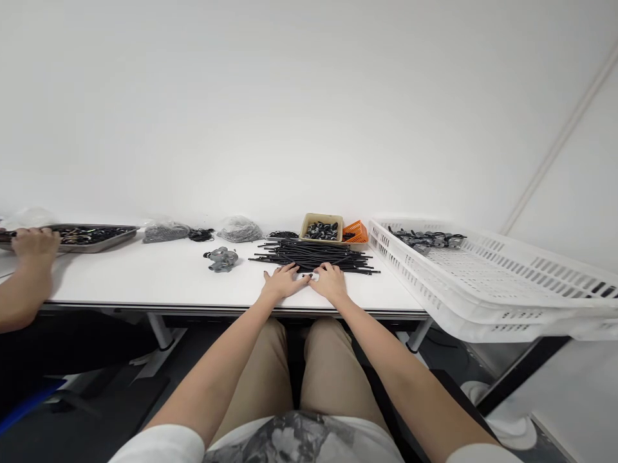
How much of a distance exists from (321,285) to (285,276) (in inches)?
3.67

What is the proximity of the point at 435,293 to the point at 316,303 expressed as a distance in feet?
0.860

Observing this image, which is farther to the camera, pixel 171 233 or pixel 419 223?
pixel 419 223

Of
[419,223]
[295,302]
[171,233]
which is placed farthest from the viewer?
[419,223]

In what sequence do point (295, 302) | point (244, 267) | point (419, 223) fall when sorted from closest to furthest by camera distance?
point (295, 302)
point (244, 267)
point (419, 223)

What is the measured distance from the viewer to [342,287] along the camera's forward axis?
48.7 cm

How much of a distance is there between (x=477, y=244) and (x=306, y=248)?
0.691m

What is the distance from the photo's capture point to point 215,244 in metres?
0.761

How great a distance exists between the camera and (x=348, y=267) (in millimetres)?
632

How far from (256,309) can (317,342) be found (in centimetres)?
34.6

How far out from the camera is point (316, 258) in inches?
25.06

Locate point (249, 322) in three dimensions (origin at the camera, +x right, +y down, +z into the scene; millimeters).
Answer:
(-96, 197, 337)

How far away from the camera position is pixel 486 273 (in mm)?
657

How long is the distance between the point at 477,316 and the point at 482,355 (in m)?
1.134

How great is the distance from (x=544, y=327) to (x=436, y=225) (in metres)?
0.600

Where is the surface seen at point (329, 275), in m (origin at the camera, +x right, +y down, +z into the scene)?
(0.052, 0.145, 0.507)

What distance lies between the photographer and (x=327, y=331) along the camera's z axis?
0.623 metres

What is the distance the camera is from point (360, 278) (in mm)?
599

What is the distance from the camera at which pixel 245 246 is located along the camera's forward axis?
0.756 metres

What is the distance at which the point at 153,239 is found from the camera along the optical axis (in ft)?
2.515

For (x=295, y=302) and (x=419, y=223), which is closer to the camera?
(x=295, y=302)

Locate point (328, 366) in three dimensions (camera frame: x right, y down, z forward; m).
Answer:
(0.050, 0.451, 0.515)
